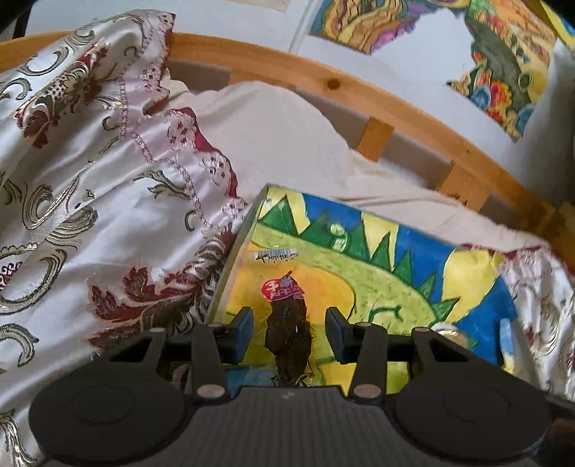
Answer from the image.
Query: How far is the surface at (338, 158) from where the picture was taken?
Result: The depth of the surface at (338, 158) is 38.7 cm.
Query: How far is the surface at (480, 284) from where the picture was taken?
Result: The depth of the surface at (480, 284) is 31.2 cm.
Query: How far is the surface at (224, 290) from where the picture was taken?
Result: The depth of the surface at (224, 290) is 20.4 cm.
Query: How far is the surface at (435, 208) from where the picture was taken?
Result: The depth of the surface at (435, 208) is 39.9 cm.
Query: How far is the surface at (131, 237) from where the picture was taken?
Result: The depth of the surface at (131, 237) is 18.5 cm.
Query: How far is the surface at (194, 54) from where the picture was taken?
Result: The depth of the surface at (194, 54) is 37.4 cm.
